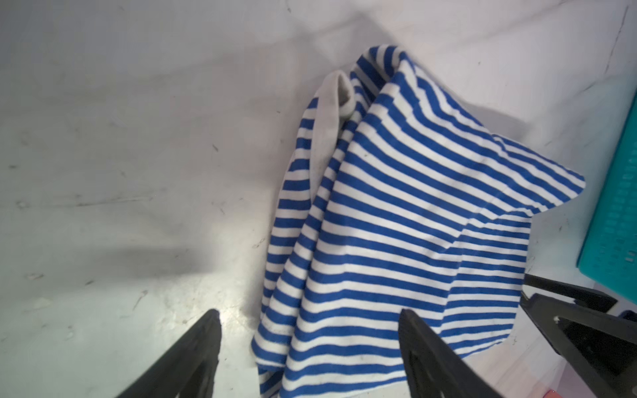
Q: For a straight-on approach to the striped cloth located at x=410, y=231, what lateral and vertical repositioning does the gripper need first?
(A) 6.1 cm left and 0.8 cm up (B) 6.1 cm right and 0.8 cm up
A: (B)
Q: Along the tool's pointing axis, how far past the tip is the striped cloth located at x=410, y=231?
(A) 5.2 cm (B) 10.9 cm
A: (A)
